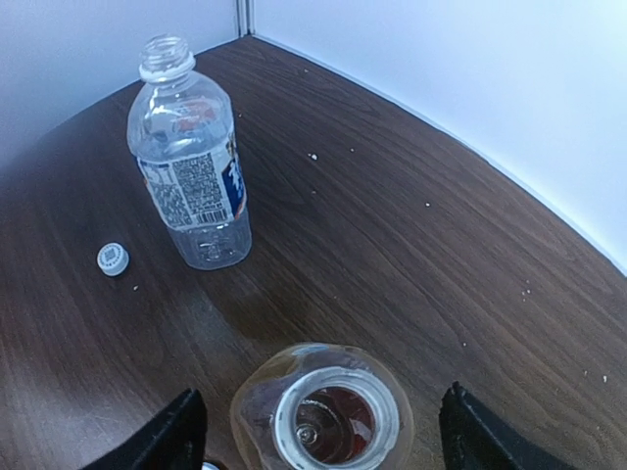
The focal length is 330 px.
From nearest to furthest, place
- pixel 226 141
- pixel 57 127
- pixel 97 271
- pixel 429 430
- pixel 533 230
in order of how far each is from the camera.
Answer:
pixel 226 141
pixel 429 430
pixel 97 271
pixel 533 230
pixel 57 127

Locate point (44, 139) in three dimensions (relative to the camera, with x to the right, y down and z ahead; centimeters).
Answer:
(-43.1, -14.7, 38.6)

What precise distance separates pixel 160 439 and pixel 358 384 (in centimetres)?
5.0

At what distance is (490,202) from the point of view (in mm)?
356

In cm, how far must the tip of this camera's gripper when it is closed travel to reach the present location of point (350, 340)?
17.1

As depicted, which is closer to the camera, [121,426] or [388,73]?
[121,426]

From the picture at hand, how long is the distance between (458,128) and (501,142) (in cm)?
6.7

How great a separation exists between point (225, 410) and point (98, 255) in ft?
0.617

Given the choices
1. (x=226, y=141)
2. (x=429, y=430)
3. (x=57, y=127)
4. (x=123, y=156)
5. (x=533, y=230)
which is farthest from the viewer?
(x=57, y=127)

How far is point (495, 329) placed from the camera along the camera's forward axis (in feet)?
0.876

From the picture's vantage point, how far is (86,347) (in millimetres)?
231

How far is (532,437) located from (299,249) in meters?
0.276

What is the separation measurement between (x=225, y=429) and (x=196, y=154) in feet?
0.631

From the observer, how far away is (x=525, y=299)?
0.286 metres

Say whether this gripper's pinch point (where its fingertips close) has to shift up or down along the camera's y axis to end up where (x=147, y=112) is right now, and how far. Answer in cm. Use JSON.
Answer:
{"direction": "up", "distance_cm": 12.3}

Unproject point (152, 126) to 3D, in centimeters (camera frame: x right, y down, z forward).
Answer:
(-9.4, -6.0, 16.6)

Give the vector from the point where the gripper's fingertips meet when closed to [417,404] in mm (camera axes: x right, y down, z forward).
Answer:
(76, 80, 136)

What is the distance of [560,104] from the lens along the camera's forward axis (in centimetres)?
30.1

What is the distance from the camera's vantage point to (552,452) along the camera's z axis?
7.76 inches

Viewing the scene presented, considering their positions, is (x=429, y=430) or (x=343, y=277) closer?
(x=429, y=430)

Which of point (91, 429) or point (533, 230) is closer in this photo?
point (91, 429)

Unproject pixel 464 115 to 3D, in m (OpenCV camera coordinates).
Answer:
(0.203, -0.164, 0.412)

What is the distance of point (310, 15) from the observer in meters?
0.492

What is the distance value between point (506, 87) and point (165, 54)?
38.4 cm

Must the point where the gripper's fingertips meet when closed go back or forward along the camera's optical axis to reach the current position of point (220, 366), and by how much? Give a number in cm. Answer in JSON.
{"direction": "forward", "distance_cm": 14.6}

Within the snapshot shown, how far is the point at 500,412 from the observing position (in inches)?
8.77

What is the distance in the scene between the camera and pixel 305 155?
14.85 inches
